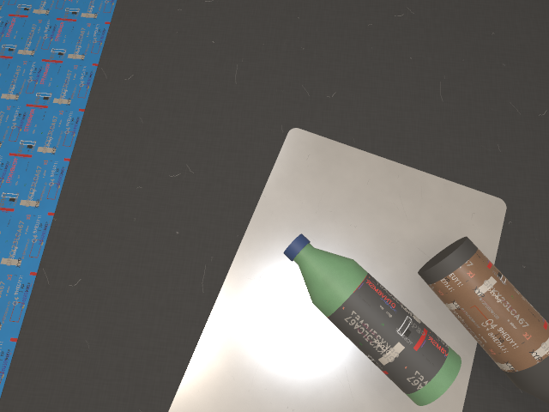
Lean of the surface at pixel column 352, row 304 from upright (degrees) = 74
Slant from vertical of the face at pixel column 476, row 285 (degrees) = 75
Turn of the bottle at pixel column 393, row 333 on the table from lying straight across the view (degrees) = 44
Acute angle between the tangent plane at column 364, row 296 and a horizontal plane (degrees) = 9
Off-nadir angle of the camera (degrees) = 17
